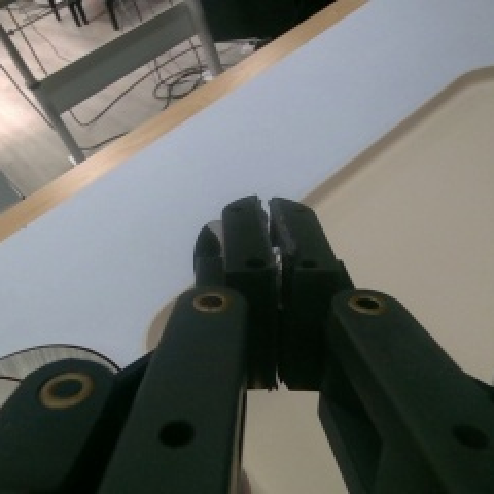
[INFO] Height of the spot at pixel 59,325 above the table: 0.0 cm
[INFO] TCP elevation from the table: 15.4 cm
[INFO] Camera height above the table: 22.4 cm
